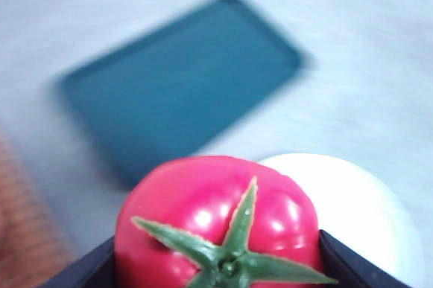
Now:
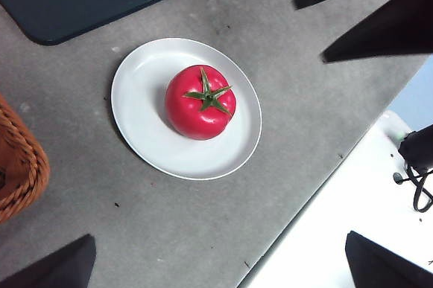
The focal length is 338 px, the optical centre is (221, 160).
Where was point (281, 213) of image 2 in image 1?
out of view
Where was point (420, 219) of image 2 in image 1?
out of view
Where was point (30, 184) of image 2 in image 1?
out of view
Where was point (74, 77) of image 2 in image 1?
hidden
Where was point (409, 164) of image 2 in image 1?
out of view
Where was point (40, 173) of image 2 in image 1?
out of view
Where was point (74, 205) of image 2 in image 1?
out of view
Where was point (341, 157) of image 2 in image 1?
out of view
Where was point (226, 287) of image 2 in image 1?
out of view
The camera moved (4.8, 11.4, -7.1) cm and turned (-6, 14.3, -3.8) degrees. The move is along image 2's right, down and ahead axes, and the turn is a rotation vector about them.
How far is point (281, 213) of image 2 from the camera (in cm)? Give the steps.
Same point in image 1: out of view, so can't triangulate
Depth by eye ≈ 42.7 cm
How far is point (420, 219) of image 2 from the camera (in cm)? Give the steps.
Same point in image 1: out of view, so can't triangulate
Depth by eye ≈ 51.5 cm
